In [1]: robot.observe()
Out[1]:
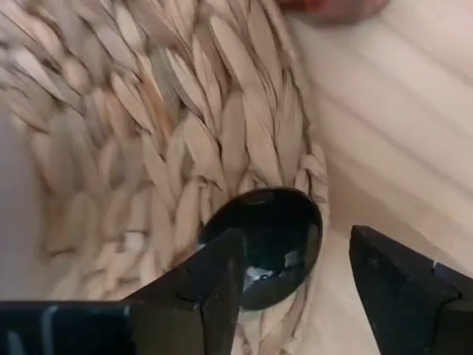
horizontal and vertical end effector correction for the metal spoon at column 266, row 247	Left 1.2 cm and down 1.5 cm
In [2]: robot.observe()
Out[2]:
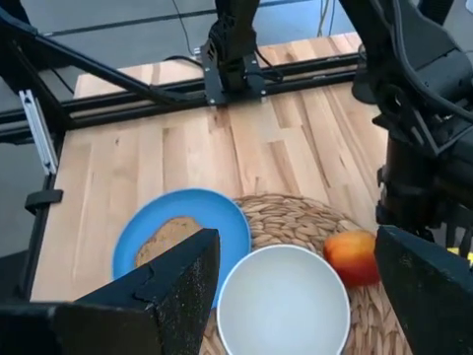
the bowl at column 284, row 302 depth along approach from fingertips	23.3 cm
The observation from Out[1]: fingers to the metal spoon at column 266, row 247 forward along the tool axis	1.5 cm
